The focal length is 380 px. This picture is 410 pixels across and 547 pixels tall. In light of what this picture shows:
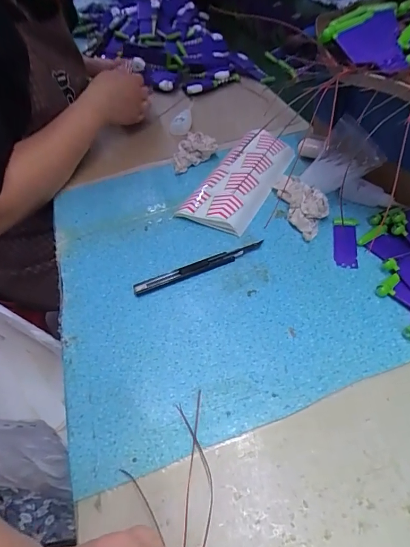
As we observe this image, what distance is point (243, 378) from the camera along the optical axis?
1.167 ft

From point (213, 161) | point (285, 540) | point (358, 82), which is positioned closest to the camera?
point (285, 540)

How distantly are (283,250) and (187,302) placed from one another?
0.135m

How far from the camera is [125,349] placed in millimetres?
387

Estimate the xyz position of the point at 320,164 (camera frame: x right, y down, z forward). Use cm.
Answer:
(15.7, -14.8, 52.0)

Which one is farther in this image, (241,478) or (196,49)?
(196,49)

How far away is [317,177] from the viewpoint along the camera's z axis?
523mm

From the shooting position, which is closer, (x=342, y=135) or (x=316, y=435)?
(x=316, y=435)

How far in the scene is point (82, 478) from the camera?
309mm

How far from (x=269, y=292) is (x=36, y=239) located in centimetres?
42.4

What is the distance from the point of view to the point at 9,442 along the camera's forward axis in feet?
1.608

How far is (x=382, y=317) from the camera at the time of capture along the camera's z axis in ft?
1.259

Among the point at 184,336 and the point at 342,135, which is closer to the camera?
the point at 184,336

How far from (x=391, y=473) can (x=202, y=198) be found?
14.45 inches

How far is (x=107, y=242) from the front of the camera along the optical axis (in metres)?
0.497

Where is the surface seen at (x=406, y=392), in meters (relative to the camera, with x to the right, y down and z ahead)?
(0.175, 0.104, 0.332)

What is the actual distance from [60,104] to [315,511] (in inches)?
23.29

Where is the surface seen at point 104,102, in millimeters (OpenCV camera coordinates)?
(-162, -275, 615)

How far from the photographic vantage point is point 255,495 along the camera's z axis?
0.957ft

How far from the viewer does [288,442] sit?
1.036 feet

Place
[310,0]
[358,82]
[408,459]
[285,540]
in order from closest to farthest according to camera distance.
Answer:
[285,540] → [408,459] → [358,82] → [310,0]

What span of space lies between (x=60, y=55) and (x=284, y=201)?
403mm

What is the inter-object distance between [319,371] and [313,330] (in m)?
0.045
